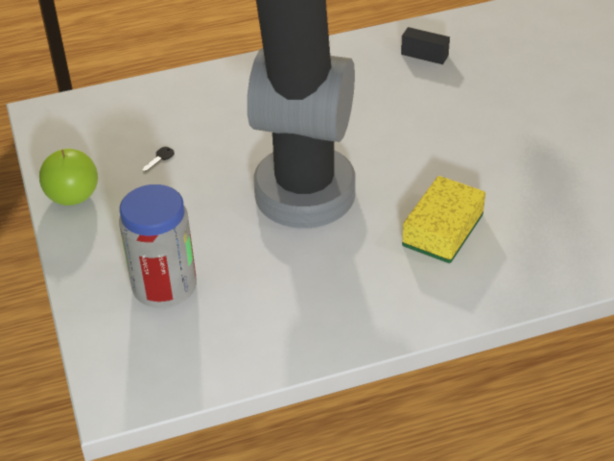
Operator: State how much farther from the camera the block at (425, 45) is than the sponge at (443, 219).
a. 1.66 m
b. 0.49 m
c. 0.27 m
d. 0.91 m
Robot: c
Operator: Which one's further back, the key at (160, 156) or the jar at (157, 245)?
a. the key
b. the jar
Robot: a
Operator: How far is the spot at (169, 200) from where the picture was taken?
a. 1.16 m
b. 1.97 m
Robot: a
